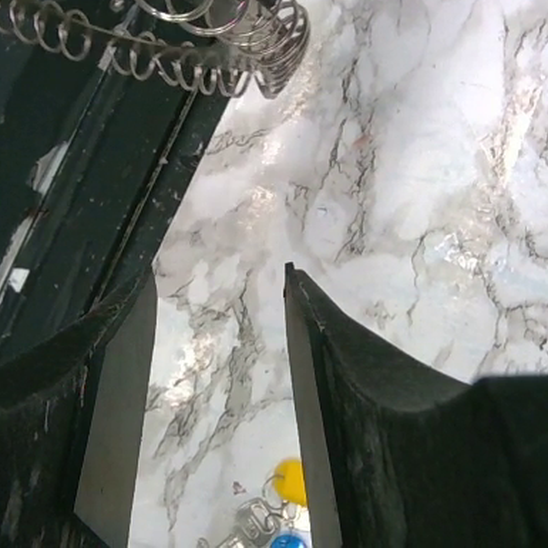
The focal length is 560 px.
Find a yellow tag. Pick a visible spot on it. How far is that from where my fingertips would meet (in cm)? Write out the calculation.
Where the fingertips would meet: at (218, 283), depth ≈ 14.9 cm
Yellow tag: at (289, 473), depth ≈ 31.5 cm
Forward = object depth − fingertip depth = 31.5 − 14.9 = 16.6 cm
Right of the fingertips ≈ 3.3 cm
Down from the fingertips ≈ 13.0 cm
Distance = √(forward² + right² + down²) = √(16.6² + 3.3² + 13.0²) = 21.3 cm
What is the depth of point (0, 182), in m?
0.39
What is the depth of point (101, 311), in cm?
11.5
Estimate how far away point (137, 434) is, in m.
0.12
